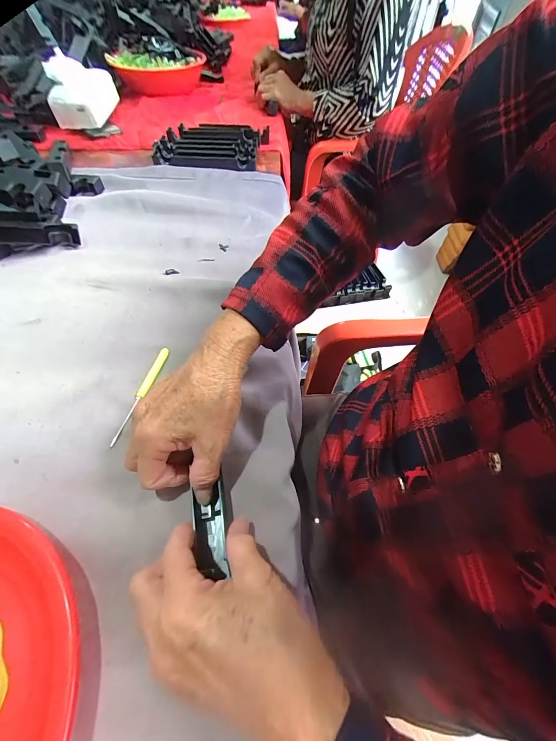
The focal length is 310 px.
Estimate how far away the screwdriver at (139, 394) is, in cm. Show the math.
Edge pixels: (167, 348), (110, 448)
Actual span parallel to the image plane: about 12.1 cm
Span in the image = sqrt((167 - 110)^2 + (448 - 348)^2) = 115 px
Depth = focal length * actual span / span in the image = 310 * 12.1 / 115 = 32.6 cm
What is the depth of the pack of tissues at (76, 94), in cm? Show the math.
Edge pixels: (59, 49), (59, 127)
Actual span parallel to the image plane: about 17.2 cm
Span in the image = 127 - 49 = 78 px
Depth = focal length * actual span / span in the image = 310 * 17.2 / 78 = 68.4 cm
